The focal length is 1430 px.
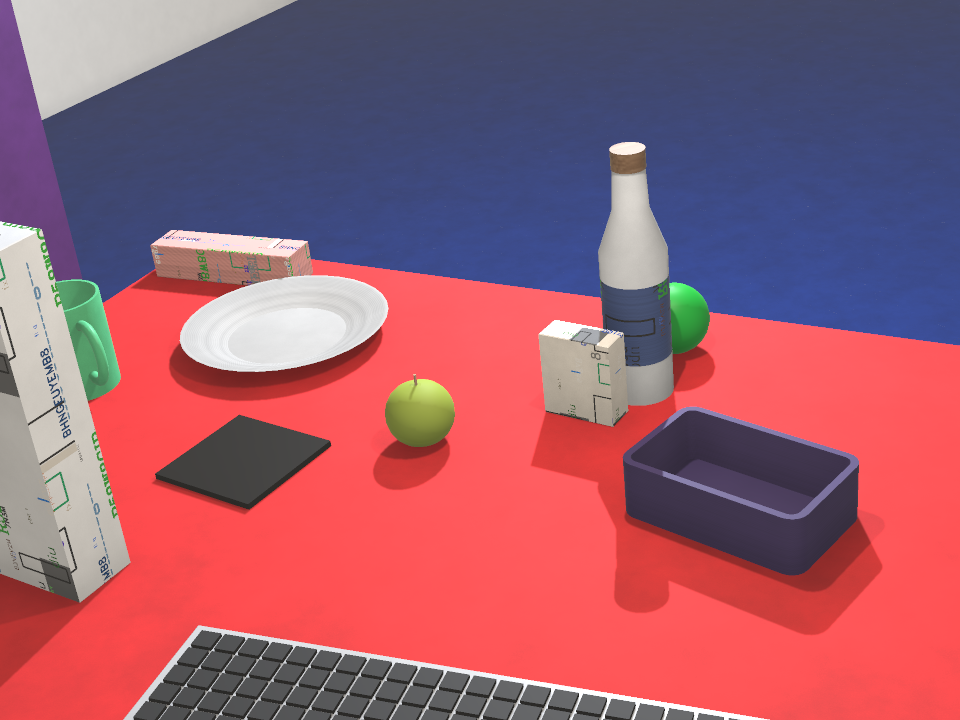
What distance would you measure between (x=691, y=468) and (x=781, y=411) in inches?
4.75

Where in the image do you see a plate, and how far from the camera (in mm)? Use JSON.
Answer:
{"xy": [283, 323], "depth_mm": 1486}

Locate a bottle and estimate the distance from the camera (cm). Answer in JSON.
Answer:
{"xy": [637, 279], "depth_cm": 121.7}

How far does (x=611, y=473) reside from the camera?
118.5 cm

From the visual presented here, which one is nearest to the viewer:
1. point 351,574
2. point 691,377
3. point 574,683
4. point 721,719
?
point 721,719

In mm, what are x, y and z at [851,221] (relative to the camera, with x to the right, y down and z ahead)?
(804, -300, 3104)

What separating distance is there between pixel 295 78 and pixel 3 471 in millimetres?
3534

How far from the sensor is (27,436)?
3.386ft

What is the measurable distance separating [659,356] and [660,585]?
10.61 inches

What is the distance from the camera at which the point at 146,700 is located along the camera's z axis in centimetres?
97.2

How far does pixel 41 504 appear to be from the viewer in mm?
1064

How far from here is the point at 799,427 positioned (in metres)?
1.218

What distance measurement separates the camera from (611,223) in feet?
3.990

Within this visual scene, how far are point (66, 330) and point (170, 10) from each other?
3.962 metres

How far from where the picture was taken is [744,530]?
1.052 m

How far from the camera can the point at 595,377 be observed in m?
1.233

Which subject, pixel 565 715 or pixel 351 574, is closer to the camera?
pixel 565 715

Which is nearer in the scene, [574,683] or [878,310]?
[574,683]

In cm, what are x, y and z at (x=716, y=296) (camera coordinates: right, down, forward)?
(47.1, -12.6, 285.4)
